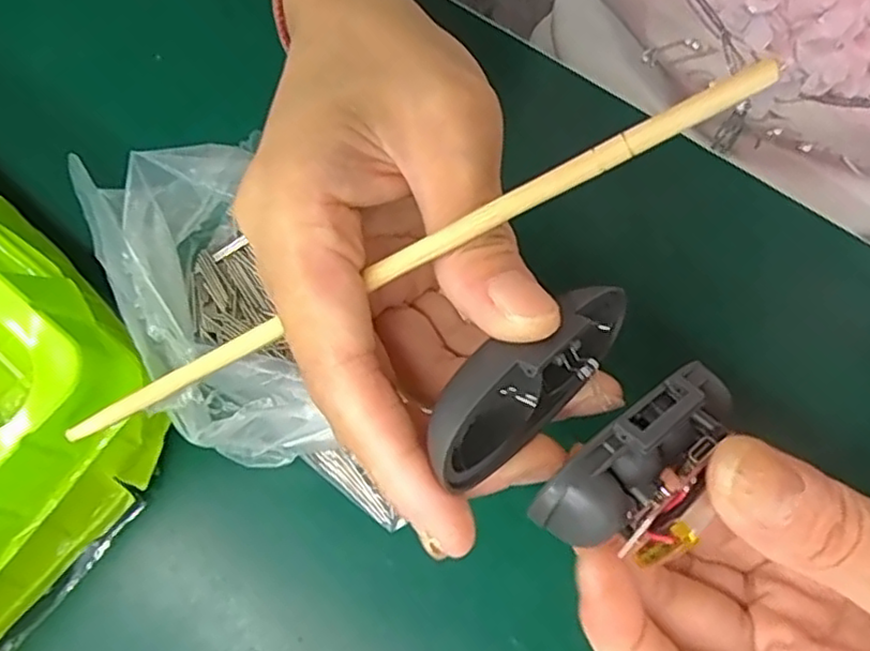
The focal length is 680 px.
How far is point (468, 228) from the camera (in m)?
0.154
